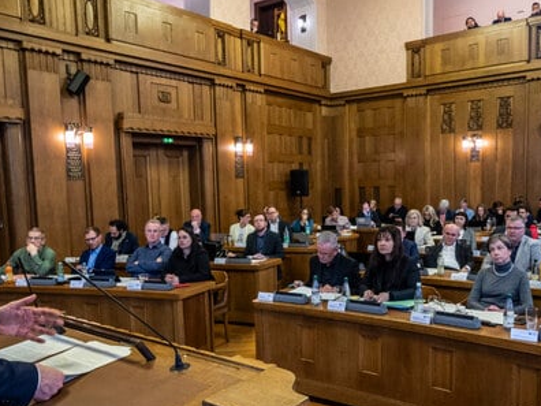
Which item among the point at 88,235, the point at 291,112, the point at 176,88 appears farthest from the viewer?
the point at 291,112

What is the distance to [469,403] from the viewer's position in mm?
3259

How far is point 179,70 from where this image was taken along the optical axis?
9.13 meters

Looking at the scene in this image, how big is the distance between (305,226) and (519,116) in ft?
15.6

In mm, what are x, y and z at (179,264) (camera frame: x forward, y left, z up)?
(5384, 906, -645)

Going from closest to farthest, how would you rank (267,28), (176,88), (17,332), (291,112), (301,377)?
(17,332) → (301,377) → (176,88) → (291,112) → (267,28)

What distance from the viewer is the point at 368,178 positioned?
12.2m

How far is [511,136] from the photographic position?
10.0 metres

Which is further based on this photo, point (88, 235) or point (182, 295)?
point (88, 235)

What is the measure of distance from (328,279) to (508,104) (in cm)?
756

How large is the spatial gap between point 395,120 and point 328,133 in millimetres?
1694

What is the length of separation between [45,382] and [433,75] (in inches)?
431

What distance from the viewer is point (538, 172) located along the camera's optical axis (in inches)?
385

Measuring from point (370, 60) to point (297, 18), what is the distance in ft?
6.59

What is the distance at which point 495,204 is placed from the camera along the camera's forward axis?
9742 mm

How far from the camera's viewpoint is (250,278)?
6350 mm

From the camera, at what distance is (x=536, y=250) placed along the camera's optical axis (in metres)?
5.11

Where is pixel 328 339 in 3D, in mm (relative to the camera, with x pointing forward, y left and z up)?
(3967, -465, -1070)

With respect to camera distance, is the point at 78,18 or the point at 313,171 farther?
the point at 313,171

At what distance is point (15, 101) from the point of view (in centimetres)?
710

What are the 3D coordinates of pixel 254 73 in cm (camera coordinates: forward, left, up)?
(1056, 26, 254)

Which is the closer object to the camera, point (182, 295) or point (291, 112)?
point (182, 295)

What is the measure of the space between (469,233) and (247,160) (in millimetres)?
5029
